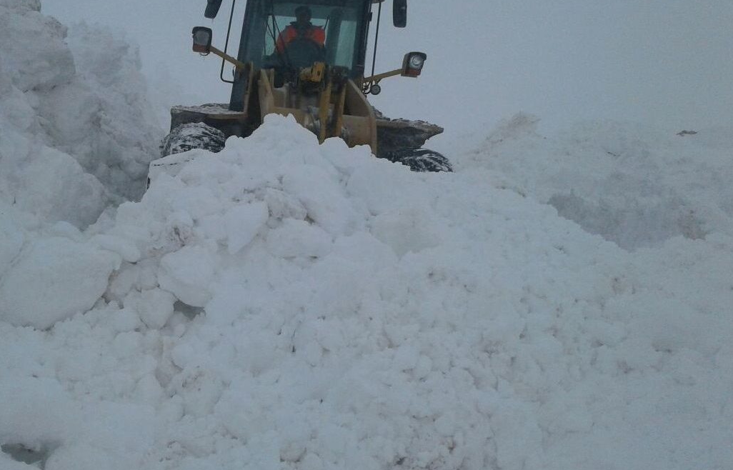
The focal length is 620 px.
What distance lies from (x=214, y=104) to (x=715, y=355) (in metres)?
5.98

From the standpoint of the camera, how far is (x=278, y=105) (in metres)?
5.77

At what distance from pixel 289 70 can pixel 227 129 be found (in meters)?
0.88

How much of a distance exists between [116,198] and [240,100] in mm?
2183

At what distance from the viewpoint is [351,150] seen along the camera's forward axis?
4.23 m

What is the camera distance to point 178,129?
5314 mm

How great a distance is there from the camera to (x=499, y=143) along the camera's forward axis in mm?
9165

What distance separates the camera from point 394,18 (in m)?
6.26

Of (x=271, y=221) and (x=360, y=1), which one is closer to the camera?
(x=271, y=221)

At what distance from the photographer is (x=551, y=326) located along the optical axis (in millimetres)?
3138

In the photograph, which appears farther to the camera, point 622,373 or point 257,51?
point 257,51

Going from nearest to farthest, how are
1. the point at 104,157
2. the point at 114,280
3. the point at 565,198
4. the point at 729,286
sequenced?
the point at 114,280, the point at 729,286, the point at 104,157, the point at 565,198

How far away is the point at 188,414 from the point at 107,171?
131 inches

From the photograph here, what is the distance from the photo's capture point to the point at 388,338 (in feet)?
9.39

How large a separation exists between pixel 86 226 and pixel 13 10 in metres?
2.20

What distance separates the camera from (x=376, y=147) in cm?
600

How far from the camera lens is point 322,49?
21.0 ft

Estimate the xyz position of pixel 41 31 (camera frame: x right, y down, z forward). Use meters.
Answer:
(-2.61, -1.64, 4.94)

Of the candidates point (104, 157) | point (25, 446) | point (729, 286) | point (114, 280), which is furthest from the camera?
point (104, 157)

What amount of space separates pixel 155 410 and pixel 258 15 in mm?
4939

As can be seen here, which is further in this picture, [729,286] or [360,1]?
[360,1]

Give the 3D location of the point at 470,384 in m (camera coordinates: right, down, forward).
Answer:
(0.46, 0.66, 2.73)

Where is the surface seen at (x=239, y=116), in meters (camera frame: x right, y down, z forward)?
(-1.22, -1.14, 5.92)
